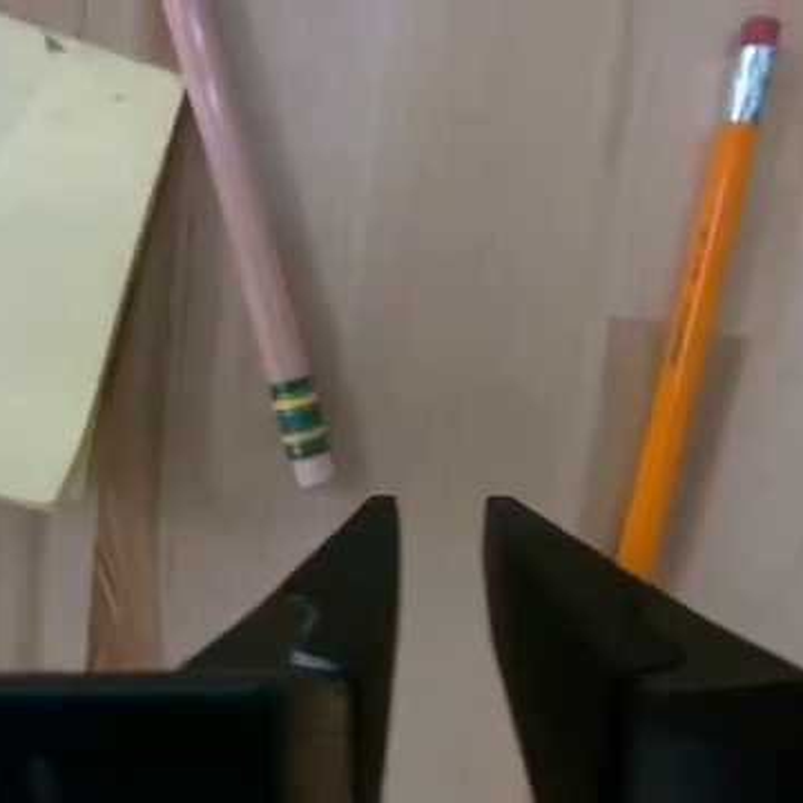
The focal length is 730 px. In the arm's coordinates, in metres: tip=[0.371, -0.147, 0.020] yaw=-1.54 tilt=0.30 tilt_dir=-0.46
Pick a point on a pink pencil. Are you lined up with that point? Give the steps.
Pink pencil: pixel (239, 224)
Spot straight below the gripper: (418, 491)
Error right in the image ≈ -0.032 m
Error up in the image ≈ 0.050 m
Image right, in the arm's axes = (cos(yaw), sin(yaw)) = (cos(-1.54), sin(-1.54)) = (0.031, -1.000)
Image up, in the arm's axes = (-sin(yaw), cos(yaw)) = (1.000, 0.031)
Move = error right · image right + error up · image up = -0.032 · (0.031, -1.000) + 0.050 · (1.000, 0.031) = (0.049, 0.034) m
Target = tip + move = (0.371, -0.147) + (0.049, 0.034) = (0.420, -0.113) m
Length of the move = √(0.049² + 0.034²) = 0.060 m
Lined up (within 0.02 m)? 0.060 ≥ 0.02, so no
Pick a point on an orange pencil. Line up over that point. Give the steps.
Orange pencil: pixel (690, 335)
Spot straight below the gripper: (418, 491)
Error right in the image ≈ 0.054 m
Error up in the image ≈ 0.030 m
Image right, in the arm's axes = (cos(yaw), sin(yaw)) = (cos(-1.54), sin(-1.54)) = (0.031, -1.000)
Image up, in the arm's axes = (-sin(yaw), cos(yaw)) = (1.000, 0.031)
Move = error right · image right + error up · image up = 0.054 · (0.031, -1.000) + 0.030 · (1.000, 0.031) = (0.032, -0.053) m
Target = tip + move = (0.371, -0.147) + (0.032, -0.053) = (0.403, -0.200) m
Length of the move = √(0.032² + (-0.053)²) = 0.062 m
Lined up before moving (within 0.02 m)? 0.062 ≥ 0.02, so no
